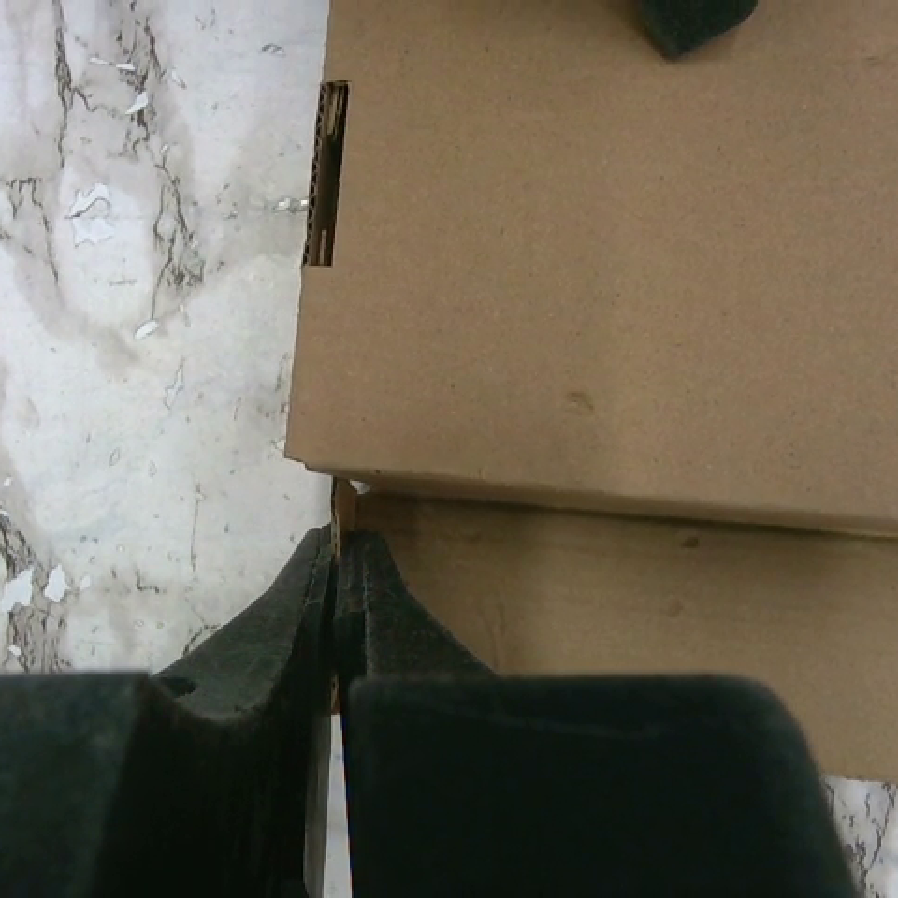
lateral correction for the cardboard box at (616, 279) ... right by 0.04 metres
